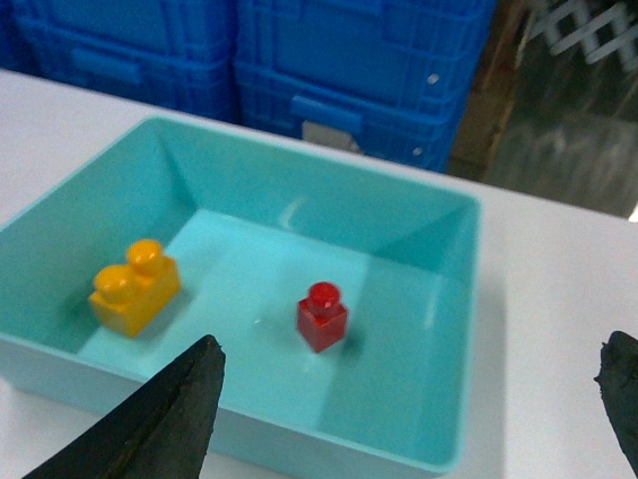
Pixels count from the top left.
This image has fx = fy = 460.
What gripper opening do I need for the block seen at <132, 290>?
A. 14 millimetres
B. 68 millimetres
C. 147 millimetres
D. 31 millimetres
B. 68 millimetres
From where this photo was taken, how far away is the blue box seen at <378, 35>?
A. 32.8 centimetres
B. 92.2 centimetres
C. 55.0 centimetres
C. 55.0 centimetres
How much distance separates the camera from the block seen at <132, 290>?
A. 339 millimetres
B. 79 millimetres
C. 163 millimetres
A. 339 millimetres
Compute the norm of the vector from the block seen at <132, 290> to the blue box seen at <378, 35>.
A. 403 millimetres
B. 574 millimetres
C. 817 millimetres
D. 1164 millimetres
A. 403 millimetres
